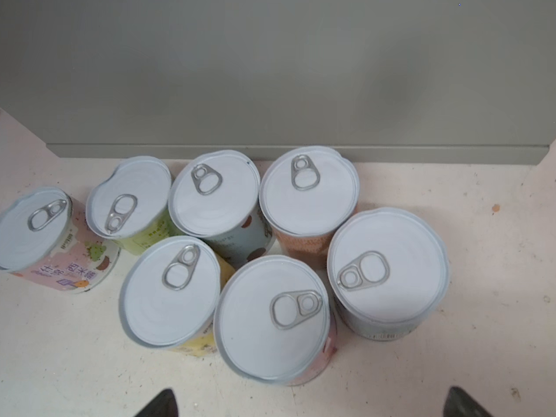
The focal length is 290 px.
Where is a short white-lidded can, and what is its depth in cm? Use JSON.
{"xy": [388, 260], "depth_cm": 18.8}
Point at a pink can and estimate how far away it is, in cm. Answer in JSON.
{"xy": [41, 243], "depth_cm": 24.0}
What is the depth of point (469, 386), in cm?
20.5
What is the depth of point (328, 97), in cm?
23.7
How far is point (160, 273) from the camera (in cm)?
21.0
